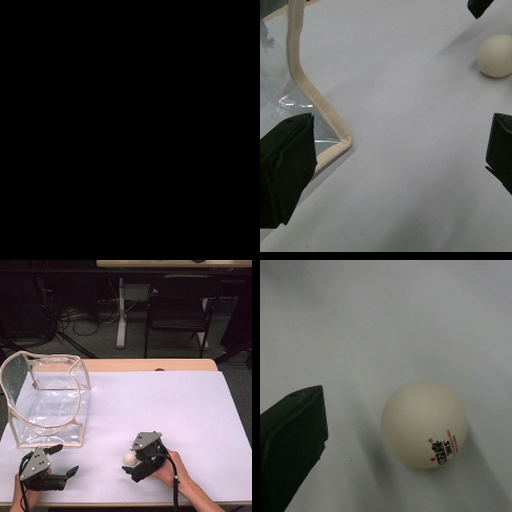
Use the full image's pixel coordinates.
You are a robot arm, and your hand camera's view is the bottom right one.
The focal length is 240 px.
Q1. What would you say the width of the ping-pong ball at 423,424 is? In mm, please. No need to be exact.
A1. 38

Q2. What is the distance between the camera and the ping-pong ball at 423,424? In mm, please. No need to be exact.
A2. 94

